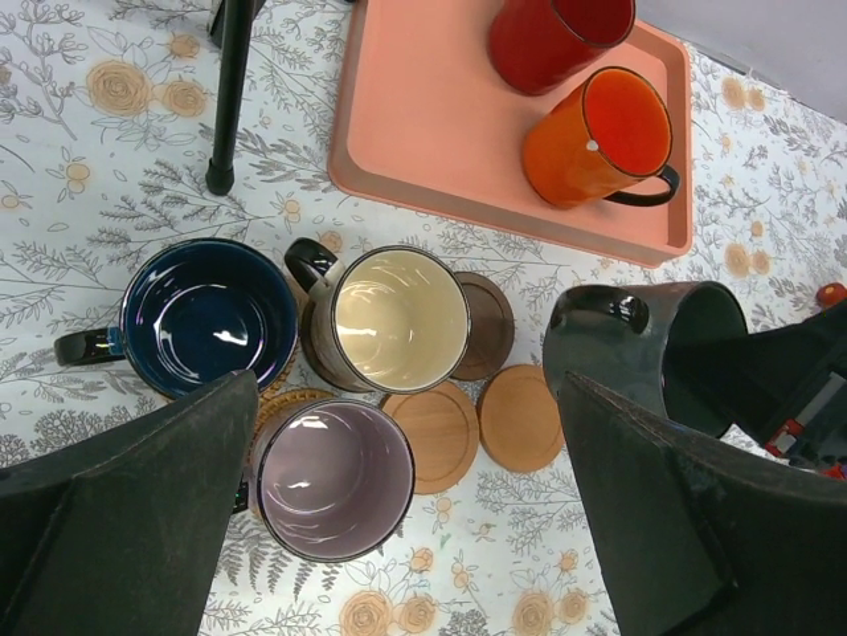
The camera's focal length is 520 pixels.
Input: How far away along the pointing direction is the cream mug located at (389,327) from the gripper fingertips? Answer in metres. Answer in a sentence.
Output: The gripper's remaining advance to be level with the cream mug located at (389,327) is 0.166 m.
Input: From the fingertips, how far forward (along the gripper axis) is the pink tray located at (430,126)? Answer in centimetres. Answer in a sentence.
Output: Depth-wise, along the approach, the pink tray located at (430,126) lies in front of the fingers by 31.2 cm.
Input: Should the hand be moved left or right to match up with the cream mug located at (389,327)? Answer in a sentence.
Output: Aligning the TCP with the cream mug located at (389,327) requires a shift to the left.
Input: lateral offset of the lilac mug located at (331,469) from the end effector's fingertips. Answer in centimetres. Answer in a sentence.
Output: The TCP must translate sideways to align with the lilac mug located at (331,469), by 5.6 cm to the left.
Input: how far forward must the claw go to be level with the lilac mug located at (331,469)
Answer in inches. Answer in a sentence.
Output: The forward offset of the lilac mug located at (331,469) from the gripper's fingertips along the tool axis is 2.8 in.
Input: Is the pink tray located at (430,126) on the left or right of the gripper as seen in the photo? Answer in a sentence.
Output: The pink tray located at (430,126) lies to the gripper's right.
